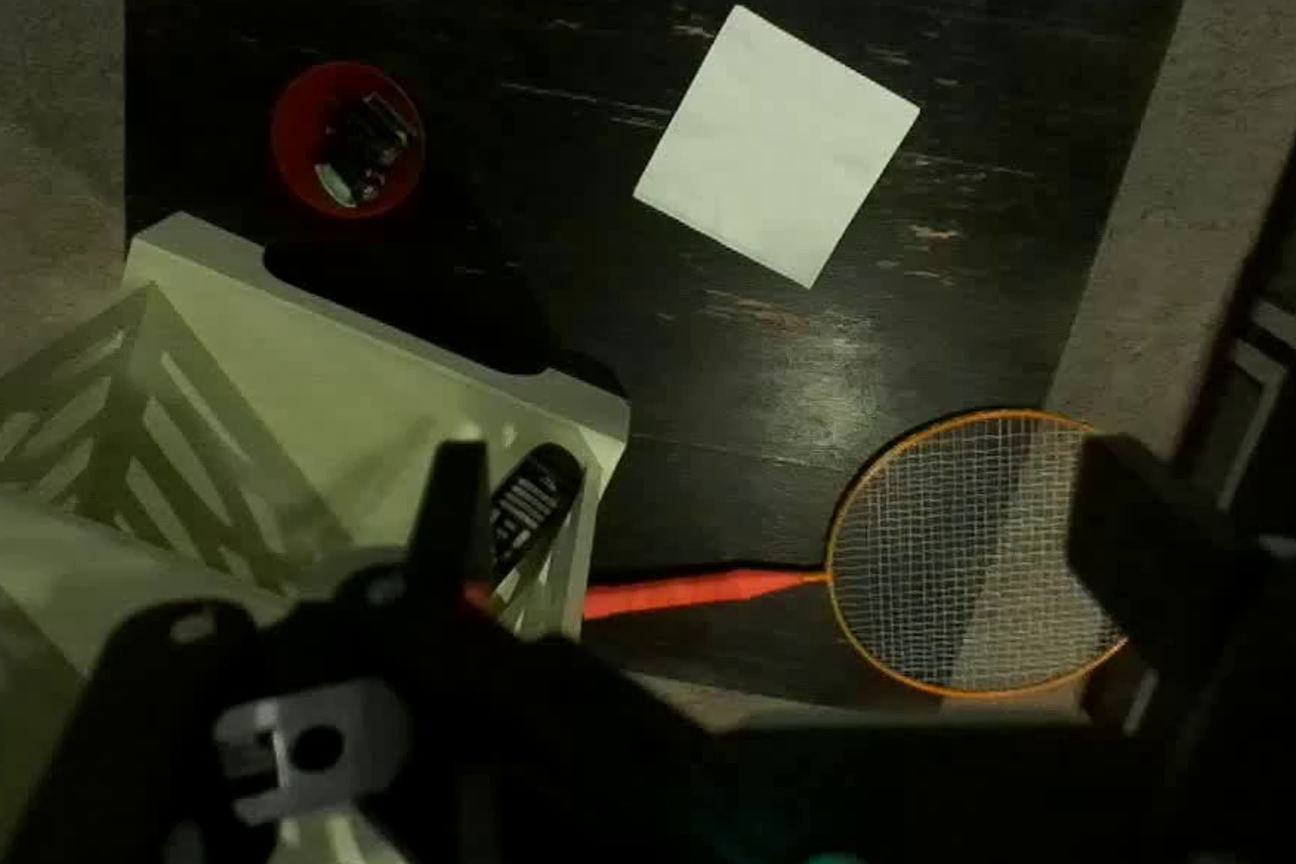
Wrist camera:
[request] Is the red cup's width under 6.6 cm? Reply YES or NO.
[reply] NO
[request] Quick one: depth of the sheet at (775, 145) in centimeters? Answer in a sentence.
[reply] The sheet has a depth from the camera of 86.4 cm.
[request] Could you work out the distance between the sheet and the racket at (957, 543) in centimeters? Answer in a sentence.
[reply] The straight-line distance between the sheet and the racket is 40.1 cm.
